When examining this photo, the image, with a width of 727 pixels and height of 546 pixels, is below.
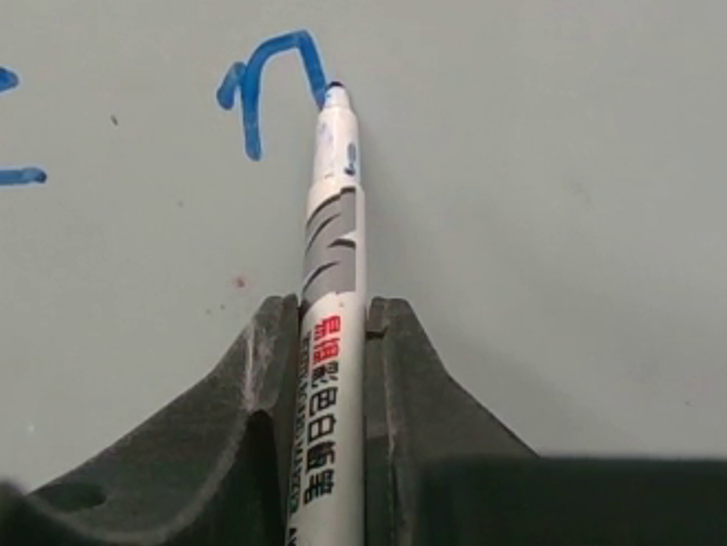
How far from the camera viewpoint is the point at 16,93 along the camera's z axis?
19.0 centimetres

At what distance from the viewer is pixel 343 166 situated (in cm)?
16.8

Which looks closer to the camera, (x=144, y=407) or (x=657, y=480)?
(x=657, y=480)

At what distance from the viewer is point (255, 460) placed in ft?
0.279

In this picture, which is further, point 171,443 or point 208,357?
point 208,357

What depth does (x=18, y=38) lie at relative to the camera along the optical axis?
0.185 meters

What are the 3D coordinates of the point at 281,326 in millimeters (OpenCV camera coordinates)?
(-11, 7, 128)

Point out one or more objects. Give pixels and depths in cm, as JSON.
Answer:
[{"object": "silver marker", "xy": [330, 330], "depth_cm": 13.0}, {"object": "letter", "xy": [253, 93], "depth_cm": 18.5}]

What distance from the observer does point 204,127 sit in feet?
0.618

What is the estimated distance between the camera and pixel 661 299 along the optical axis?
0.191 meters

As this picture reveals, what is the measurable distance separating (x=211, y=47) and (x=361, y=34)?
29 mm

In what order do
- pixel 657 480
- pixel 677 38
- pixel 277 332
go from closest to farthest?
pixel 657 480
pixel 277 332
pixel 677 38

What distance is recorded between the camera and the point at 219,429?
0.303 feet

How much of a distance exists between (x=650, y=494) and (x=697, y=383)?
176mm

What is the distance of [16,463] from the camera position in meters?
0.222

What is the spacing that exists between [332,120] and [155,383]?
7.2 centimetres

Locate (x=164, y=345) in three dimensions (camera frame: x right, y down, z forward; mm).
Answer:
(-42, 15, 208)

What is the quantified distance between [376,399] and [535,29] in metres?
0.099
